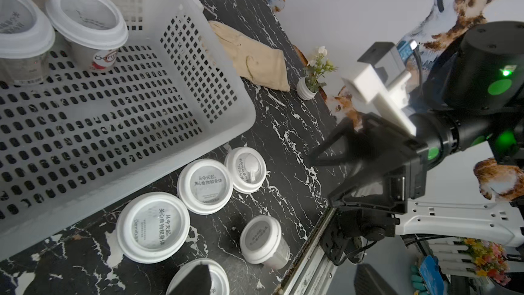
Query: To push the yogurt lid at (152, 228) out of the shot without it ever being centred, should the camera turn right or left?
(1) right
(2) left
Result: 1
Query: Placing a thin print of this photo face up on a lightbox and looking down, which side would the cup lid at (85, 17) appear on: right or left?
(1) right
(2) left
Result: 2
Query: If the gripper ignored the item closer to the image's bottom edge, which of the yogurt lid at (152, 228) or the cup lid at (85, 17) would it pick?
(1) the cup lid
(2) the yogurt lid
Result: 1
